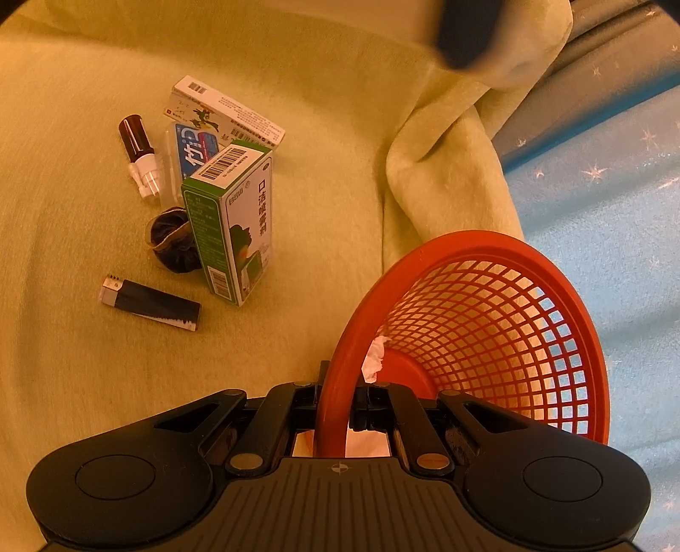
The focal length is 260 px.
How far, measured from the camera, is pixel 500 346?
17.5 cm

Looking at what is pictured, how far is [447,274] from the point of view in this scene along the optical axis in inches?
5.97

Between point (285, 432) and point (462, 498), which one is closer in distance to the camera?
point (462, 498)

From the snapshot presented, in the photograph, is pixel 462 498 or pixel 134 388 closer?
pixel 462 498

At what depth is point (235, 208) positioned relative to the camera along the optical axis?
133mm

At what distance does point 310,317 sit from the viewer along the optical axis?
0.25m

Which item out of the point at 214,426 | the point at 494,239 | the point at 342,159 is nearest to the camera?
the point at 214,426

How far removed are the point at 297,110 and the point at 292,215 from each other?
0.573ft

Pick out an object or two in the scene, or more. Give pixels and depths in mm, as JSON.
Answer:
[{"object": "lighter", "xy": [148, 302], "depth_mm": 170}]

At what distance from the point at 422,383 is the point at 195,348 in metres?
0.20

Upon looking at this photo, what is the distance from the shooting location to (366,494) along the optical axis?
0.141ft

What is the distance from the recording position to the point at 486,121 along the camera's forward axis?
0.29 meters

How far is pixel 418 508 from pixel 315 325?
21.5cm

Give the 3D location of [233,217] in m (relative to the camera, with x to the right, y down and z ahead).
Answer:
(-0.058, -0.037, 0.135)

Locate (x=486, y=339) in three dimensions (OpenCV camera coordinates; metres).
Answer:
(0.107, 0.040, 0.182)

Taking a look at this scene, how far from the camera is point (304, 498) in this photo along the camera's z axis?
0.04 meters

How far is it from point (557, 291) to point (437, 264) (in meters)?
0.09

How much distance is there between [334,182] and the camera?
312 mm
